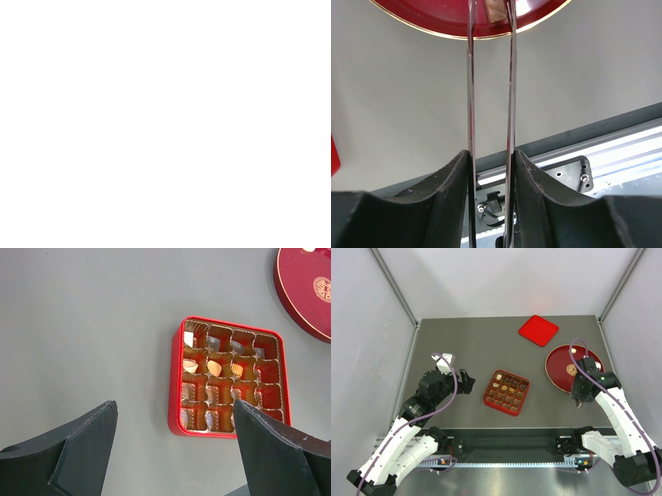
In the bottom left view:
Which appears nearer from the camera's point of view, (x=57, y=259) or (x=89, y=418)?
(x=89, y=418)

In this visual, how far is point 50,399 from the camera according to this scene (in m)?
0.336

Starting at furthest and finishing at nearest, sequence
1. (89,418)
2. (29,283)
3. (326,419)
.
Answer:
(326,419), (29,283), (89,418)

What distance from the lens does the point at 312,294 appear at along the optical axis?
520mm

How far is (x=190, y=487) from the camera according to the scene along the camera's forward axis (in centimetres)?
34.7

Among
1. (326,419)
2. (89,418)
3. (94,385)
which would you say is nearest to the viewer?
(89,418)

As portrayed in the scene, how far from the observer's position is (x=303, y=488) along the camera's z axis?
64 millimetres

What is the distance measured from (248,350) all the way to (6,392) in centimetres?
38.2

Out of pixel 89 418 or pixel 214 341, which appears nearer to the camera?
pixel 89 418

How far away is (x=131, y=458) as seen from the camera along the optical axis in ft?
1.111

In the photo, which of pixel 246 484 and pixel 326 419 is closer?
pixel 246 484

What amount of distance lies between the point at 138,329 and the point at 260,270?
0.318 metres

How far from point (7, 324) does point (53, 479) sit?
358 mm

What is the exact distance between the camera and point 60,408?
13.20 inches

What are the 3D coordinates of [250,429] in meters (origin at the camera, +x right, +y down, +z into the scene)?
(0.042, 0.029, 0.113)

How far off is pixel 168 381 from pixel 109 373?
0.315 feet

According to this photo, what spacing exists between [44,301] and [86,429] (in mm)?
346

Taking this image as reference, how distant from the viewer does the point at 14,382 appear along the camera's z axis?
1.088ft

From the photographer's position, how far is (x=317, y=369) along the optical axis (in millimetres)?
466

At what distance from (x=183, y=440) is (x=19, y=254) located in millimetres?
405

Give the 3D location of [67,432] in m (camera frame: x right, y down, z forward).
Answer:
(-0.039, 0.024, 0.092)

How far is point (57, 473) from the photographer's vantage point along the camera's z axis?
0.077 metres

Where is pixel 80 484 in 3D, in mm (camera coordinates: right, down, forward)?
(-35, 46, 95)
